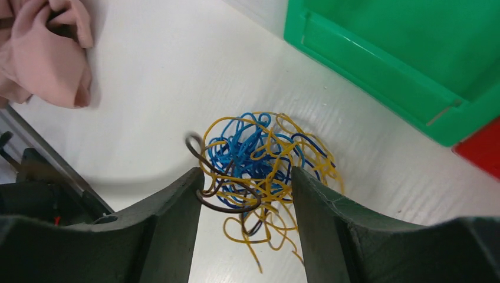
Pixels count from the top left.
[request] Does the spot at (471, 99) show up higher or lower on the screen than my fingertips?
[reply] Higher.
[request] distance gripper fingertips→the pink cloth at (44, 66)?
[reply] Roughly 287 mm.
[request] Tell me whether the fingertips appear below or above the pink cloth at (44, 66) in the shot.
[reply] Below.
